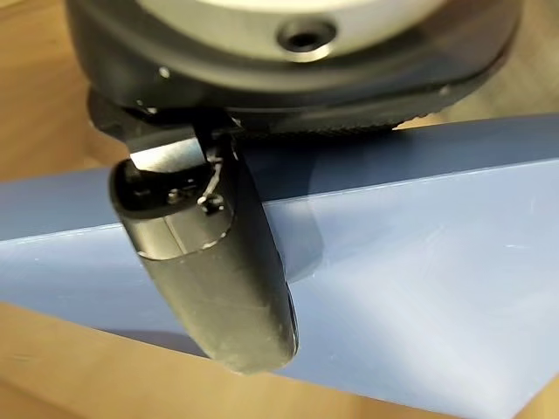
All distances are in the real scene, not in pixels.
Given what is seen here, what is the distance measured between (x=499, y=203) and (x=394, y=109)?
0.176 feet

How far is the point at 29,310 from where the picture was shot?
115 mm

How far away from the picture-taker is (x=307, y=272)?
0.104 metres

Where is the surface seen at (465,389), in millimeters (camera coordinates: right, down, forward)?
(114, 104, 160)

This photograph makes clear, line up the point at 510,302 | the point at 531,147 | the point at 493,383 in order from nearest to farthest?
the point at 531,147 → the point at 510,302 → the point at 493,383

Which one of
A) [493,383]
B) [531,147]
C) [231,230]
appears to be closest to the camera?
[231,230]

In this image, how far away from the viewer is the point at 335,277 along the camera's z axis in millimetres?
106

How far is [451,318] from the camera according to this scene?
119mm

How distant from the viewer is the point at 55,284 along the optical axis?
0.107m

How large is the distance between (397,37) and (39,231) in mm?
123

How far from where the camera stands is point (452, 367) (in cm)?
14.4

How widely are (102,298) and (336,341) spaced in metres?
0.110

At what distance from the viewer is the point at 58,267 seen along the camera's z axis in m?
0.103

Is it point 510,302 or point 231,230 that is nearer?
point 231,230

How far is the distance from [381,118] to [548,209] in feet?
0.228

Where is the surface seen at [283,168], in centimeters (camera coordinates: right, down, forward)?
(0.2, -1.7, 9.0)

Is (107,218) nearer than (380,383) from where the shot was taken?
Yes

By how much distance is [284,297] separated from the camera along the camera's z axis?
3.38 inches

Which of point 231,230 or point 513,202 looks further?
point 513,202

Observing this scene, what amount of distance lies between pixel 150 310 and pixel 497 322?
155 millimetres

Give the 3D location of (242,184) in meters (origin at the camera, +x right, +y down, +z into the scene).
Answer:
(-0.009, -0.008, 0.067)

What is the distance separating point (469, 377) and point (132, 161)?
198mm

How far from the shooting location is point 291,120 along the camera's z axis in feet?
0.211
